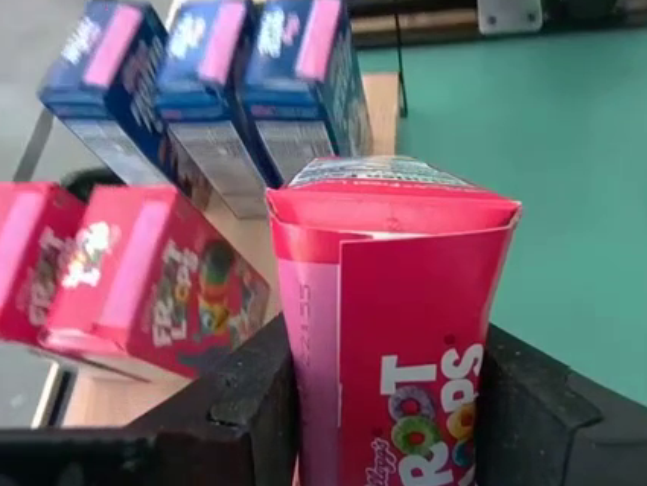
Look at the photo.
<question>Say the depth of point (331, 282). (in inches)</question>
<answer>roughly 2.9 inches</answer>
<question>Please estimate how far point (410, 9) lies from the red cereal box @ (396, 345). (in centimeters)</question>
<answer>roughly 43.8 centimeters</answer>
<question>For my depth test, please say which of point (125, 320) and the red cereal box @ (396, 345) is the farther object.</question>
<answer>point (125, 320)</answer>
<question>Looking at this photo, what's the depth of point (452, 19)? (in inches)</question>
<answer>roughly 16.8 inches</answer>
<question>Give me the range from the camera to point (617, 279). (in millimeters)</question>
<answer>roughly 313 millimeters</answer>
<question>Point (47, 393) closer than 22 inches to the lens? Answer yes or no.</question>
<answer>yes</answer>
